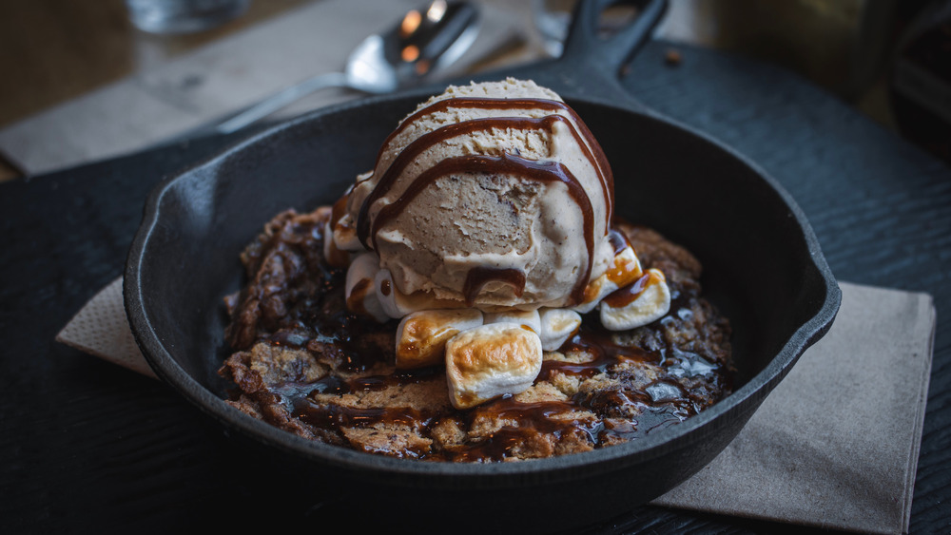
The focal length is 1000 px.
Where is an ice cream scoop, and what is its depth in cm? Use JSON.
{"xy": [484, 203], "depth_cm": 26.8}
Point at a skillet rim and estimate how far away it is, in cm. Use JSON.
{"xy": [471, 469], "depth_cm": 21.5}
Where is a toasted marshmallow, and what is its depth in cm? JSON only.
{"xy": [491, 363], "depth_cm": 26.0}
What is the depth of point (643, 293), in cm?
28.9
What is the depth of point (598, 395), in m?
0.267
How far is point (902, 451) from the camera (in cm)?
27.6
